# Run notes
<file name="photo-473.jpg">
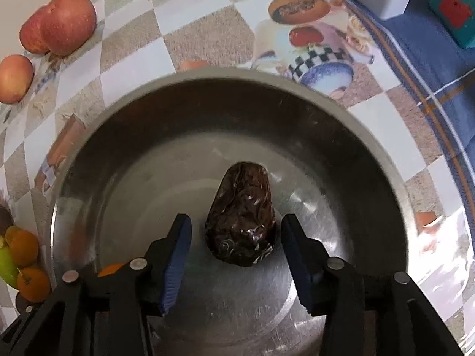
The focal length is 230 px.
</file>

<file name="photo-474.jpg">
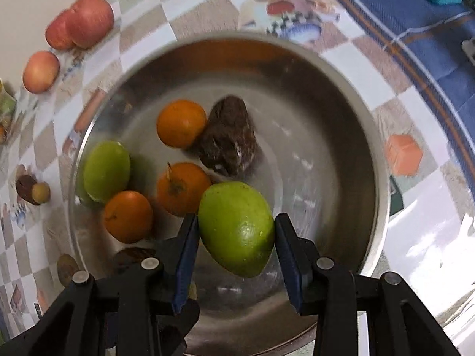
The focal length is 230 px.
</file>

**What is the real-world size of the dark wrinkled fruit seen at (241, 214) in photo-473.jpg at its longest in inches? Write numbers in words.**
two inches

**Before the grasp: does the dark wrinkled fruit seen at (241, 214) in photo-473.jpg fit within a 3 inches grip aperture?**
yes

